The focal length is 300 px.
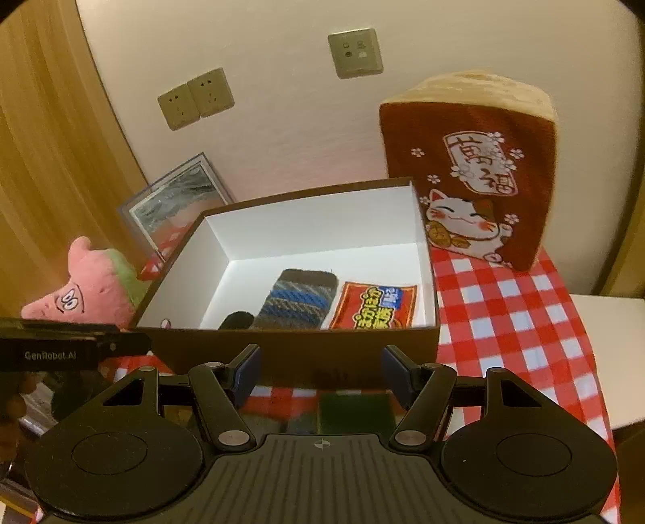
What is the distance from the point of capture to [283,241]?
495 mm

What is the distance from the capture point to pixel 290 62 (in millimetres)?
453

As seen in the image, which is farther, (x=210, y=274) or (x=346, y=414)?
(x=210, y=274)

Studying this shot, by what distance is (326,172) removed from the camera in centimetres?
61.0

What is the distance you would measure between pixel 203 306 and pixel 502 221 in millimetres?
459

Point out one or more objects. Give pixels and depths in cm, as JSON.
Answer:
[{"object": "red printed packet", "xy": [374, 306], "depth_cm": 38.8}, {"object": "red lucky-cat cushion", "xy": [471, 177], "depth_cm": 32.5}, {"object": "pink plush", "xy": [93, 286], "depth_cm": 39.1}, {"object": "checked tablecloth", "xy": [515, 322], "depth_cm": 31.4}, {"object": "striped knitted pouch", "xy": [300, 300], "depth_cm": 40.5}]

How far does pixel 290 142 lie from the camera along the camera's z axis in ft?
1.872

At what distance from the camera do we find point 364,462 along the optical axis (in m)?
0.050

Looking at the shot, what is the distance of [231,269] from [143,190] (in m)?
0.253

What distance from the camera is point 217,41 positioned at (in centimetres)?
42.2

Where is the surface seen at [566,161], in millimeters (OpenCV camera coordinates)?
(565, -269, 482)

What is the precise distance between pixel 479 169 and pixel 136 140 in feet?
2.372

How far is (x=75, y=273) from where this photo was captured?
39.9 cm

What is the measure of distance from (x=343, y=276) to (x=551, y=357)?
1.017 ft

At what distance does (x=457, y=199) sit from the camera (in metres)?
0.359

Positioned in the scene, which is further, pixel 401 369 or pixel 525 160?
pixel 525 160

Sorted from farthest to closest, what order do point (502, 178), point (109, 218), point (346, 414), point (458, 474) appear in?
point (109, 218) > point (502, 178) > point (346, 414) > point (458, 474)

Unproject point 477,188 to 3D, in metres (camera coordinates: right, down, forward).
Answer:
(0.195, -0.114, 0.330)
